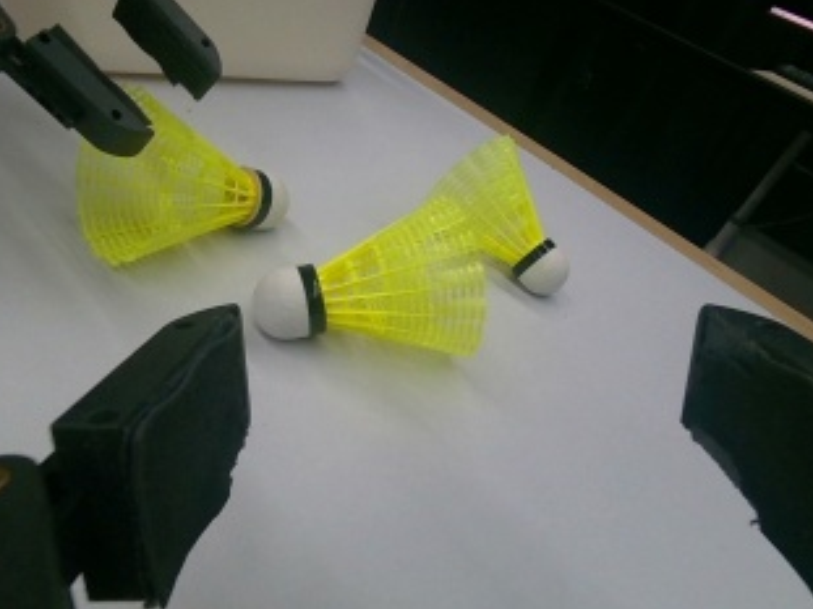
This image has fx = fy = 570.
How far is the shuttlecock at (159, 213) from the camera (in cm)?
22.3
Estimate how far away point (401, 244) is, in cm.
20.9
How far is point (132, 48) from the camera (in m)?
0.322
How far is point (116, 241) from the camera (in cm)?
21.4
